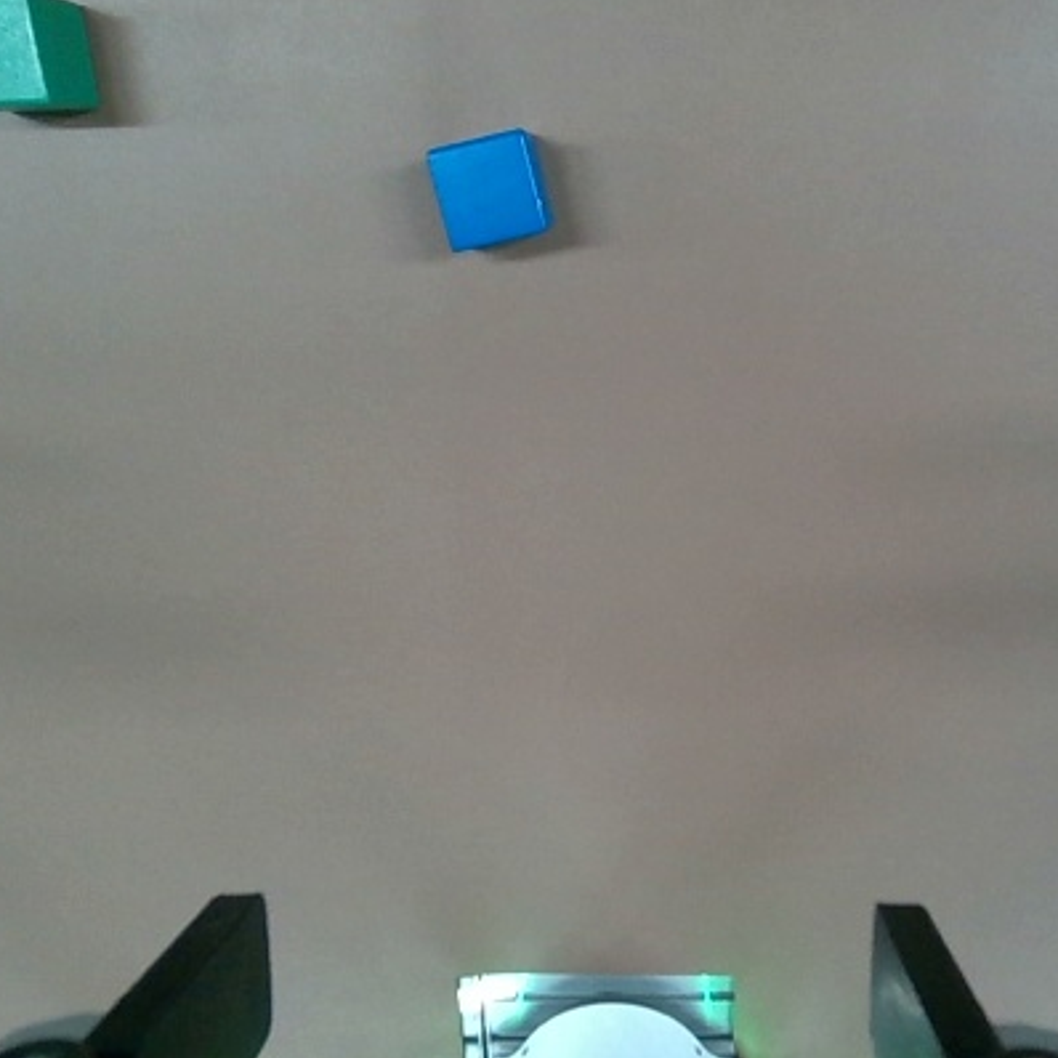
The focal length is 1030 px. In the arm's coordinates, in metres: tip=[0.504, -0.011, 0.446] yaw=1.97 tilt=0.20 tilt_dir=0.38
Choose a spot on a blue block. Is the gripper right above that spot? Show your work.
Blue block: pixel (493, 195)
Where the gripper would land: (625, 408)
Gap right in the image: about -0.063 m
Gap up in the image: about 0.117 m
Image right, in the arm's axes = (cos(yaw), sin(yaw)) = (cos(1.97), sin(1.97)) = (-0.389, 0.921)
Image up, in the arm's axes = (-sin(yaw), cos(yaw)) = (-0.921, -0.389)
Move = gap right * image right + gap up * image up = -0.063 * (-0.389, 0.921) + 0.117 * (-0.921, -0.389) = (-0.083, -0.104) m
Target = tip + move = (0.504, -0.011) + (-0.083, -0.104) = (0.421, -0.115) m
Distance to move = sqrt((-0.083)^2 + (-0.104)^2) = 0.133 m
Lined up (within 0.02 m)? 0.133 >= 0.02, so no
